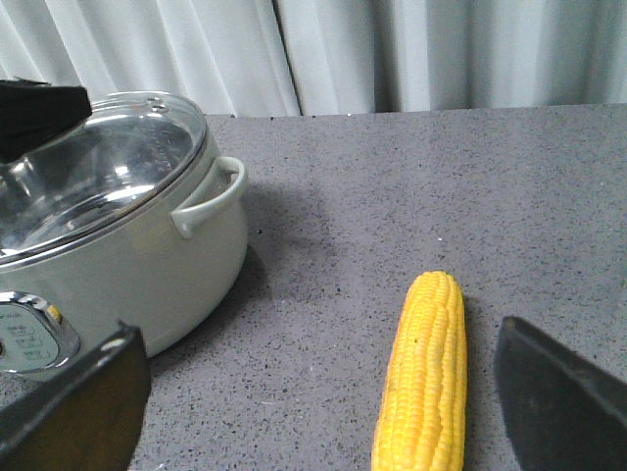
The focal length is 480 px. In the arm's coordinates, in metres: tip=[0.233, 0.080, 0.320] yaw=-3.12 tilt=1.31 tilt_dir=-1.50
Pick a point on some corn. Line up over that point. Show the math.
Corn: at (421, 426)
Where the gripper would land: below the image
Offset right in the image ≈ 0.028 m
Offset up in the image ≈ 0.069 m
Image right, in the arm's axes = (cos(yaw), sin(yaw)) = (cos(-3.12), sin(-3.12)) = (-1.000, -0.022)
Image up, in the arm's axes = (-sin(yaw), cos(yaw)) = (0.022, -1.000)
Move = offset right × image right + offset up × image up = 0.028 × (-1.000, -0.022) + 0.069 × (0.022, -1.000) = (-0.026, -0.070) m
Target = tip + move = (0.233, 0.080) + (-0.026, -0.070) = (0.207, 0.010) m
Distance to move = √((-0.026)² + (-0.070)²) = 0.075 m
Lined up to begin with (within 0.02 m)? 0.075 ≥ 0.02, so no
